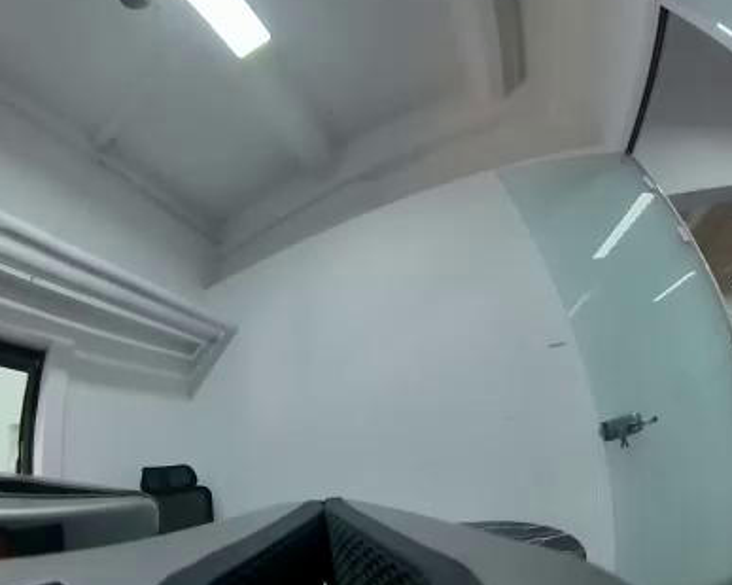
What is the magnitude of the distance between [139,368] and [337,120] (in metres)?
2.431

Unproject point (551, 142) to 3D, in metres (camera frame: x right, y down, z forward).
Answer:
(1.310, -1.101, 1.868)

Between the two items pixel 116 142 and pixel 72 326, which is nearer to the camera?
pixel 72 326

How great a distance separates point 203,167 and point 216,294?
3.685ft

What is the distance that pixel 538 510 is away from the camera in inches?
35.87

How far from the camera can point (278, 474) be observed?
133.5cm

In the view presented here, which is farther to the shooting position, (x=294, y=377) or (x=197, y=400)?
(x=197, y=400)

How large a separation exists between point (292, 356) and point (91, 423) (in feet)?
4.284

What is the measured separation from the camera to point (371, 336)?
60.28 inches

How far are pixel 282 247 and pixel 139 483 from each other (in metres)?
1.988

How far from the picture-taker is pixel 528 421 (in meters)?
1.108

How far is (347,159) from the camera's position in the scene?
2.384 metres

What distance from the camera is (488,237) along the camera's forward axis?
5.092 feet

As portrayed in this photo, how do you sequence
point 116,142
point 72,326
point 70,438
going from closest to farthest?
point 70,438 < point 72,326 < point 116,142

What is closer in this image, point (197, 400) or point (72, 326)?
point (72, 326)

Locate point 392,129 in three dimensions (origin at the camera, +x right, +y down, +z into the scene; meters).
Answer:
(0.240, -1.357, 2.351)

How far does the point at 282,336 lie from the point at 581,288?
65.36 inches

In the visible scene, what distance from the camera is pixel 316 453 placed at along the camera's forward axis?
133.2cm

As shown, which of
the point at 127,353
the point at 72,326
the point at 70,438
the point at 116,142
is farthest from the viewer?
the point at 116,142

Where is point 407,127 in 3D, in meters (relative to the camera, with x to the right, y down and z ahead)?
(0.357, -1.351, 2.308)

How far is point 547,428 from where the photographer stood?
106.4 cm

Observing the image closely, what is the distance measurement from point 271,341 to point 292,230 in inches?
38.64

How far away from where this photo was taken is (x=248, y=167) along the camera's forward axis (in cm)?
235.5
